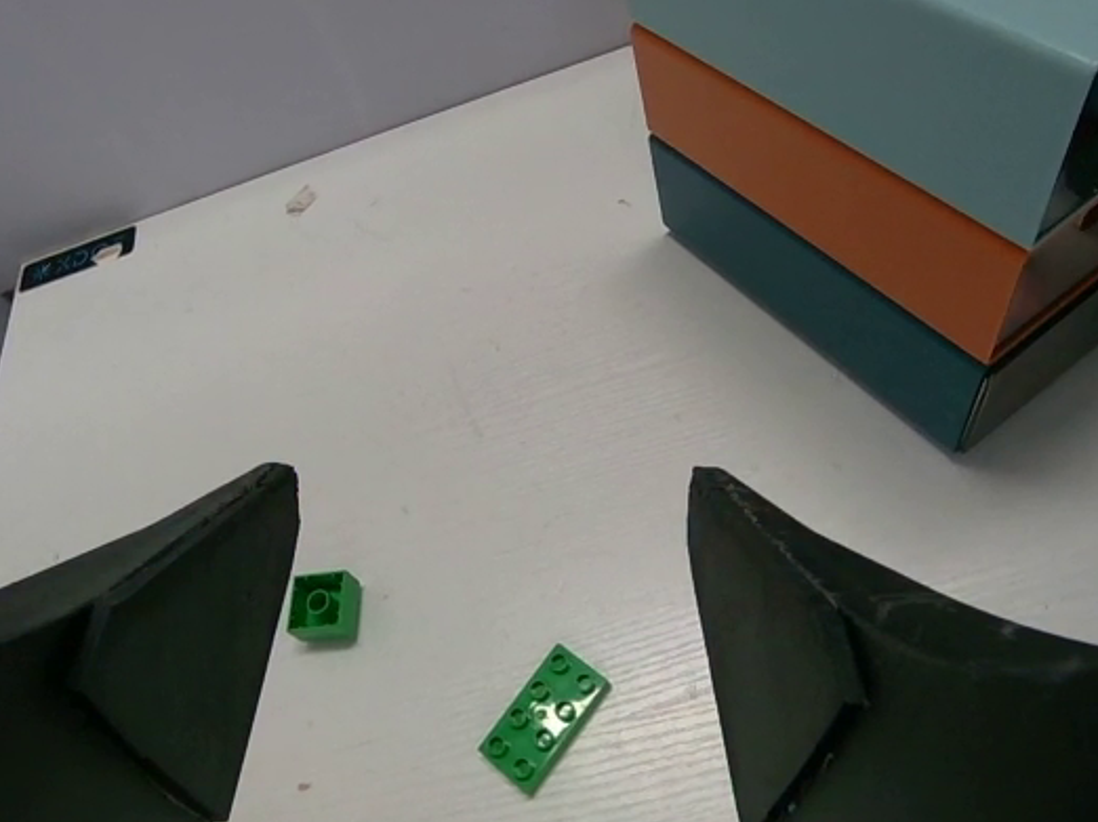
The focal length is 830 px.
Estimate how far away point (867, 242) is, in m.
0.361
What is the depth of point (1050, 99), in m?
0.242
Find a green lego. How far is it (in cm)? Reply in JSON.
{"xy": [550, 709], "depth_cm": 39.6}
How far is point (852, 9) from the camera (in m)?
0.288
